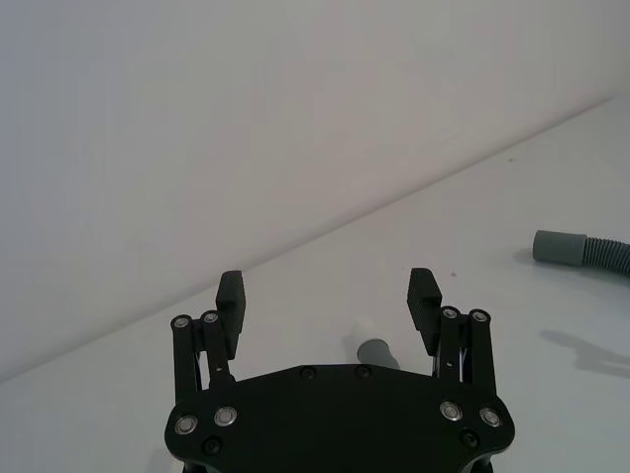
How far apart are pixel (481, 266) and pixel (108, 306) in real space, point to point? Estimated: 425 millimeters.
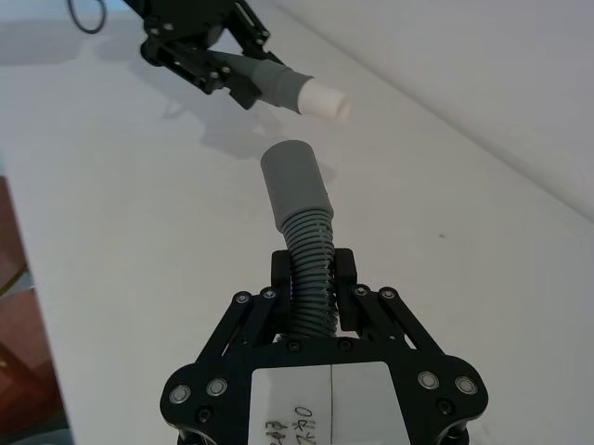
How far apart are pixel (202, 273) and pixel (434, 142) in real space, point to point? Estimated: 283 millimeters.
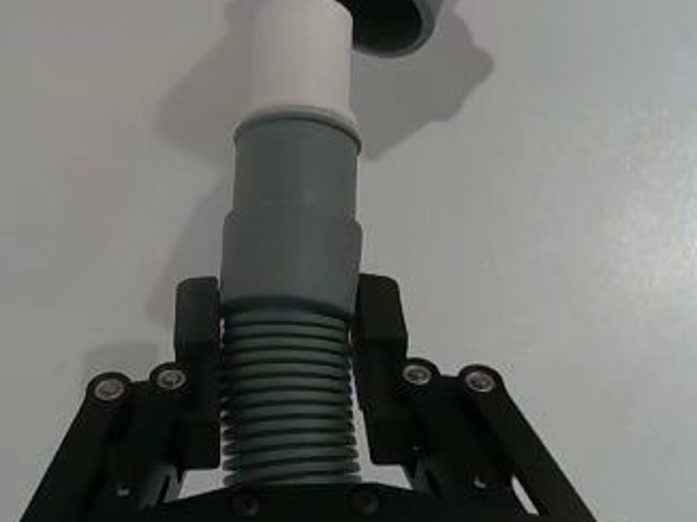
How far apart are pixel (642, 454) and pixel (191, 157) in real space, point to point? Estimated: 182 millimeters.
